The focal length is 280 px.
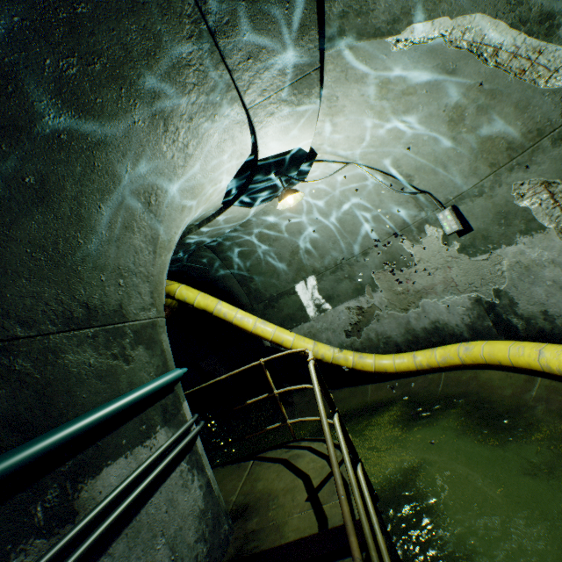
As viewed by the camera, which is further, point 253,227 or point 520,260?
point 253,227

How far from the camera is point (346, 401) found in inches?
256

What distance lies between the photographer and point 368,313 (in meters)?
6.63

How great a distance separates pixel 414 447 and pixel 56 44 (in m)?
5.82

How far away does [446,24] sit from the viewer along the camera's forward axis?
2408 millimetres

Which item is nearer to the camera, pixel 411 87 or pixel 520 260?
pixel 411 87

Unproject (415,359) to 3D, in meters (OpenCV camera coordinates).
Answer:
(2.75, 1.60, 5.74)

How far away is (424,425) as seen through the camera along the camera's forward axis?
15.5ft

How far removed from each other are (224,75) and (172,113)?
1.91ft

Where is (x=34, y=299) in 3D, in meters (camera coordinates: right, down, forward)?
(-1.53, 0.11, 1.74)

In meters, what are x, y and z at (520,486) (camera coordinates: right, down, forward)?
(2.56, 2.20, 3.01)

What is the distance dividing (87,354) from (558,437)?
486 cm

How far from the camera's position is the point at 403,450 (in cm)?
443

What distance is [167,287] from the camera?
6527mm

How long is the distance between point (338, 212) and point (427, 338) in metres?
3.24

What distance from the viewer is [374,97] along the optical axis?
3373mm

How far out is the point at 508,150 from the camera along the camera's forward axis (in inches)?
127

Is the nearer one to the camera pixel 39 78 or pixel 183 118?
pixel 39 78

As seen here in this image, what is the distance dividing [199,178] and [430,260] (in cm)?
437

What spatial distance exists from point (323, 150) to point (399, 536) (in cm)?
497

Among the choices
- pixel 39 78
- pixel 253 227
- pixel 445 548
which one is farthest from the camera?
pixel 253 227

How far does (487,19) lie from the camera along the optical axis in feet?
7.46

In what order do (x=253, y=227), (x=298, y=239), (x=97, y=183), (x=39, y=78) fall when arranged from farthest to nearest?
1. (x=298, y=239)
2. (x=253, y=227)
3. (x=97, y=183)
4. (x=39, y=78)
